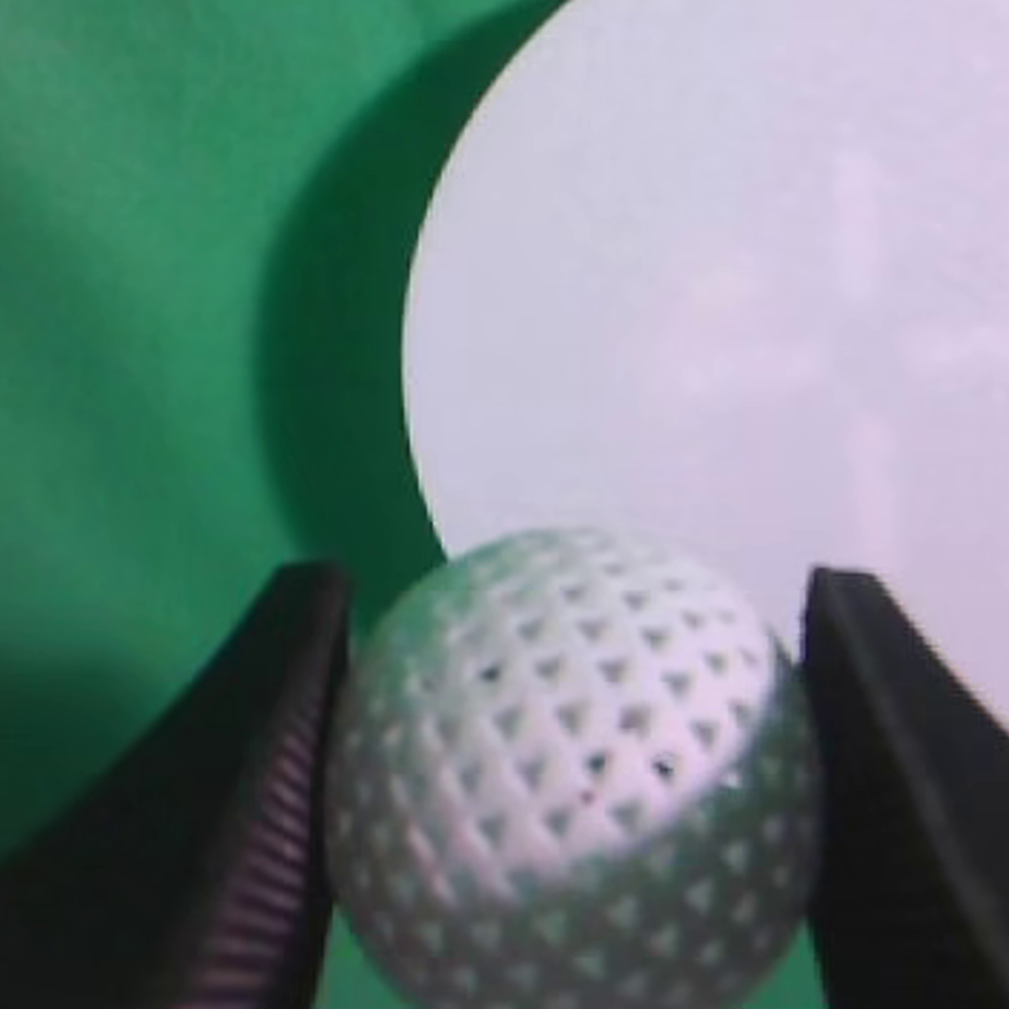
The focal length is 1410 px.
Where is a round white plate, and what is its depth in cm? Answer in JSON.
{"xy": [861, 293], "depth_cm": 18.4}
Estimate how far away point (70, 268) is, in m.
0.197
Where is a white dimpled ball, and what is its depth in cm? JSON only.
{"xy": [577, 783], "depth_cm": 9.3}
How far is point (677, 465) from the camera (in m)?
0.185
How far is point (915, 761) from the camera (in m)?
0.088
